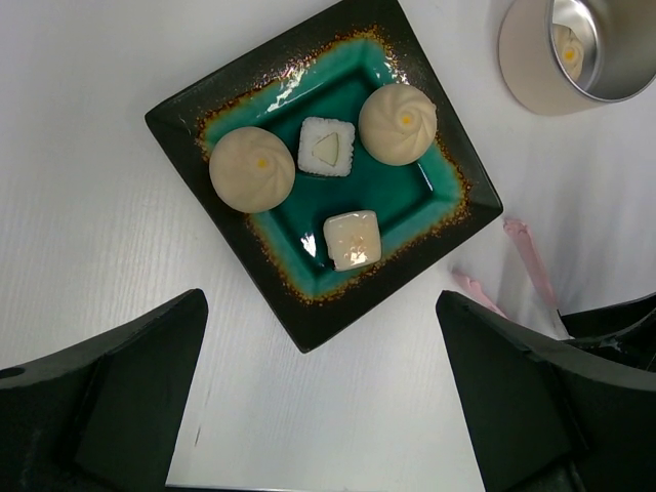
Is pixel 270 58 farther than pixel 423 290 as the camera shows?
No

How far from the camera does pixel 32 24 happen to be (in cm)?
26.0

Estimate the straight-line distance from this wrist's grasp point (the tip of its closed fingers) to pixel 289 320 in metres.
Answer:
0.157

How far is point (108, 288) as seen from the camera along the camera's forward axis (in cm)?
28.8

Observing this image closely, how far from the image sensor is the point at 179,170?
27.0 cm

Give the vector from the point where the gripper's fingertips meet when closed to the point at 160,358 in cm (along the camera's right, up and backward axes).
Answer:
(-4.4, -1.0, 4.1)

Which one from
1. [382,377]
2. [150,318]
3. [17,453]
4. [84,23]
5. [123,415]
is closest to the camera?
[17,453]

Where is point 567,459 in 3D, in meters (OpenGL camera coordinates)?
(0.044, -0.039, -0.073)

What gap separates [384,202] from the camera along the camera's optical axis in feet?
1.068

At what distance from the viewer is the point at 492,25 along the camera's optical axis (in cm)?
34.2

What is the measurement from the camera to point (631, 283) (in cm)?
41.0

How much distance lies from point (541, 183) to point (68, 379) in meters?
0.396

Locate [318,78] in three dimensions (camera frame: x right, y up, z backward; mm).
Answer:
(-8, 129, -299)

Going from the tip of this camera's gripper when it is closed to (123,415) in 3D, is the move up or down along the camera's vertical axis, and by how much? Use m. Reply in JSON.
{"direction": "down", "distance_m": 0.018}

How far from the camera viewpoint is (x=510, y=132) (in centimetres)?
35.7

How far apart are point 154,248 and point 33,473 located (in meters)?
0.244

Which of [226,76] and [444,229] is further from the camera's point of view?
[444,229]

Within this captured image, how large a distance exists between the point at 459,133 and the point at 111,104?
26.1 cm

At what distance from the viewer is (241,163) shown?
0.852 ft

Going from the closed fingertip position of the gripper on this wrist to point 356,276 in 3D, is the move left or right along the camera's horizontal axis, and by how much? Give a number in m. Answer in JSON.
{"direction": "right", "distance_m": 0.023}

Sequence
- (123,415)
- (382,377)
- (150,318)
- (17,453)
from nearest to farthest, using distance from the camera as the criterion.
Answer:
(17,453)
(123,415)
(150,318)
(382,377)

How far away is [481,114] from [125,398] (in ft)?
1.146

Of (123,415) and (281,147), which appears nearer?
(123,415)

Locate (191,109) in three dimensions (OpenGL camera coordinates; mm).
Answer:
(-94, 96, -271)

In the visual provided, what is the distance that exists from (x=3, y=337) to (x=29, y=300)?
30 mm

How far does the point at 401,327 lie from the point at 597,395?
0.290 m

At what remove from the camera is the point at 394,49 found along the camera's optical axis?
0.307m
